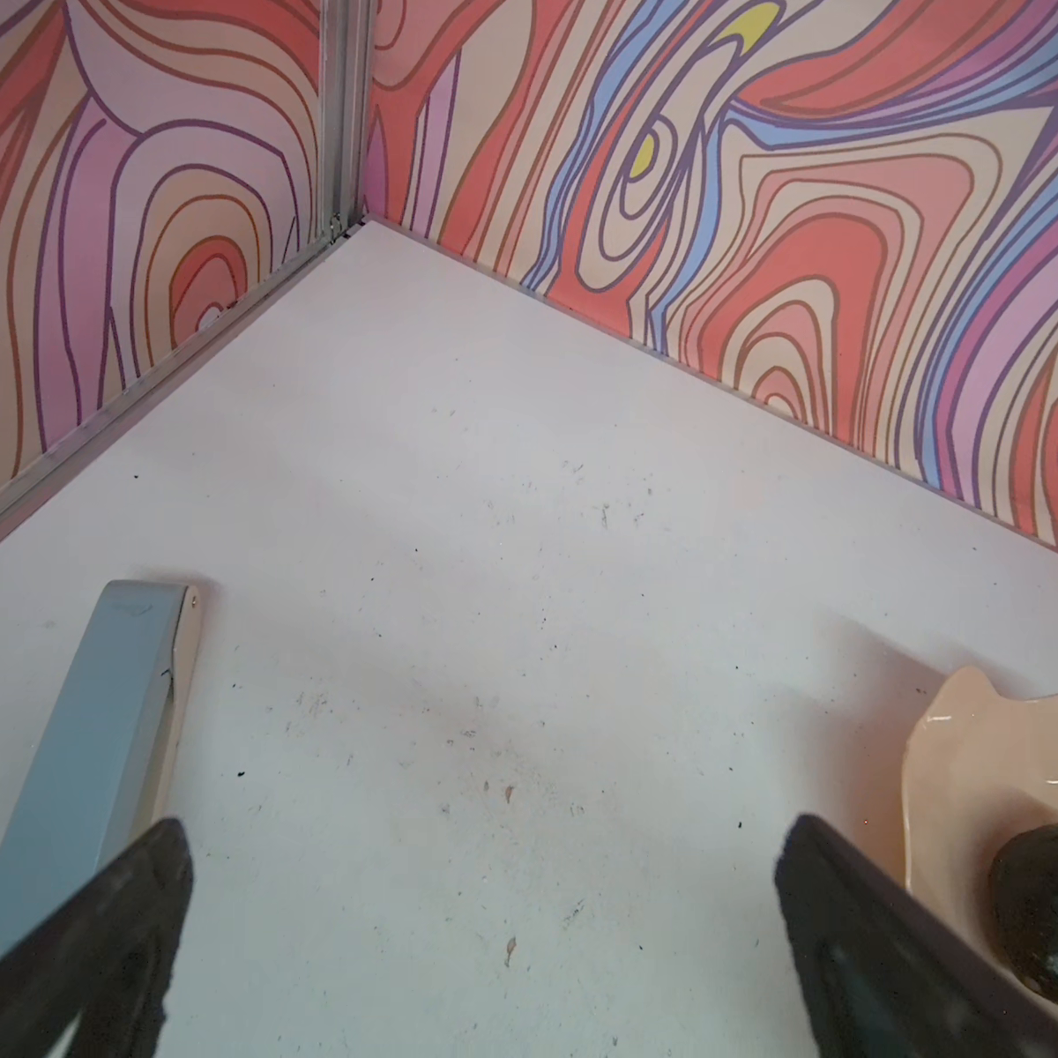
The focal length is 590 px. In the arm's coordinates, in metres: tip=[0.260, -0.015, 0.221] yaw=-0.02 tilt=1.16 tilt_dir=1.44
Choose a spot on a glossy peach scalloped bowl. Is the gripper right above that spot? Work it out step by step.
Glossy peach scalloped bowl: pixel (1012, 765)
Going straight down, the gripper lands at: (342, 970)
Offset right in the image ≈ 0.382 m
Offset up in the image ≈ 0.095 m
Image right, in the arm's axes = (cos(yaw), sin(yaw)) = (cos(-0.02), sin(-0.02)) = (1.000, -0.020)
Image up, in the arm's axes = (-sin(yaw), cos(yaw)) = (0.020, 1.000)
Move = offset right × image right + offset up × image up = 0.382 × (1.000, -0.020) + 0.095 × (0.020, 1.000) = (0.384, 0.087) m
New position = tip + move = (0.260, -0.015) + (0.384, 0.087) = (0.644, 0.072) m
Distance to move = √(0.384² + 0.087²) = 0.394 m
Lined up (within 0.02 m)? 0.394 ≥ 0.02, so no
